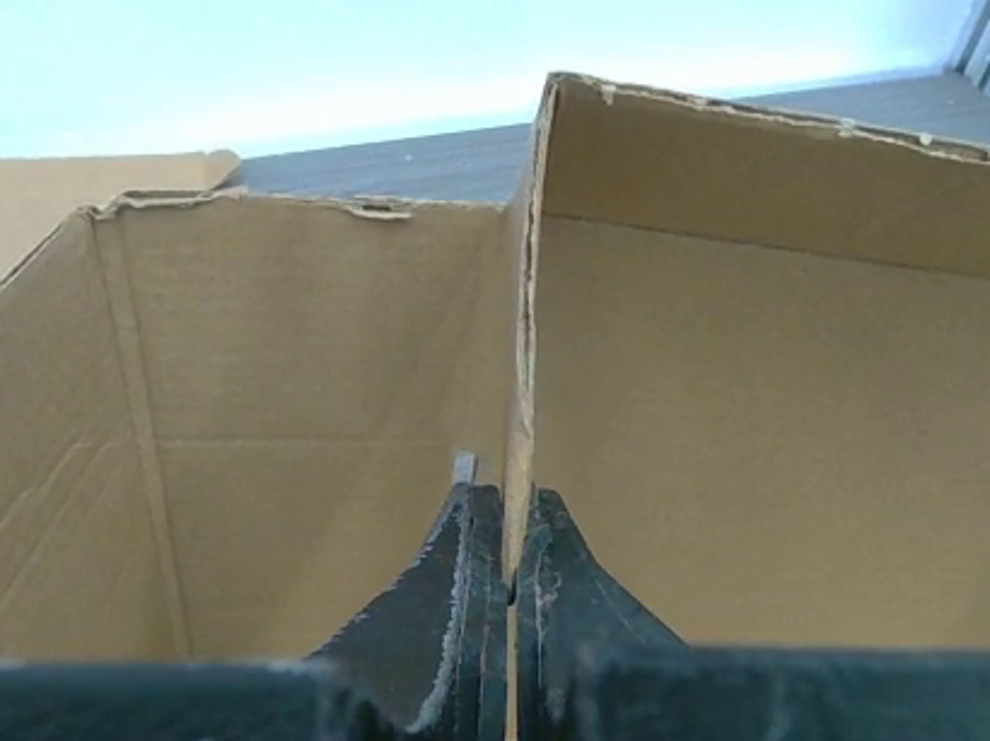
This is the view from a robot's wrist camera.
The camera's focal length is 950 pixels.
[INFO] fingertips to the box at <848, 382> along approach axis: 5.3cm.
[INFO] left or right the box at <848, 382>: Right.
